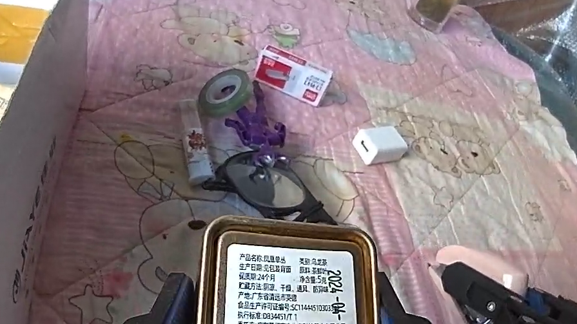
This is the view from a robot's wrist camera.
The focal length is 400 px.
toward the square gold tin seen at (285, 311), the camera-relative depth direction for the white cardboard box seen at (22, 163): closer
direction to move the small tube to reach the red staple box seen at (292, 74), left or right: right
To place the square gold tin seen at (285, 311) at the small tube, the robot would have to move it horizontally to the left in the image.
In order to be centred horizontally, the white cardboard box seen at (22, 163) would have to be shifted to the right.
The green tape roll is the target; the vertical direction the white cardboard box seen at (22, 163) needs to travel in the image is up.
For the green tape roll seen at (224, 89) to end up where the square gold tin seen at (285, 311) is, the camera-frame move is 4.7 cm right, 11.2 cm down and 25.5 cm back.
